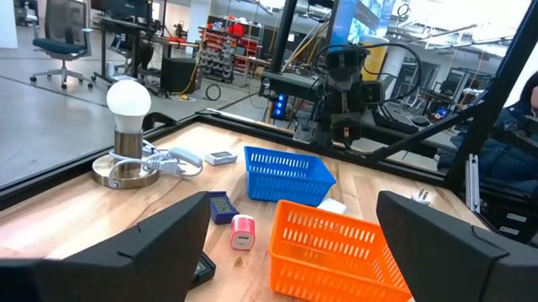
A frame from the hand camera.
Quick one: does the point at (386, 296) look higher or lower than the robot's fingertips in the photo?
lower
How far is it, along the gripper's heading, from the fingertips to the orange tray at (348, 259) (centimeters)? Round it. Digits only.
19
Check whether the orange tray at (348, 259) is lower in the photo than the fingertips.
yes
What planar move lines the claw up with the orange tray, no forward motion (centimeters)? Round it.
right 9 / down 20
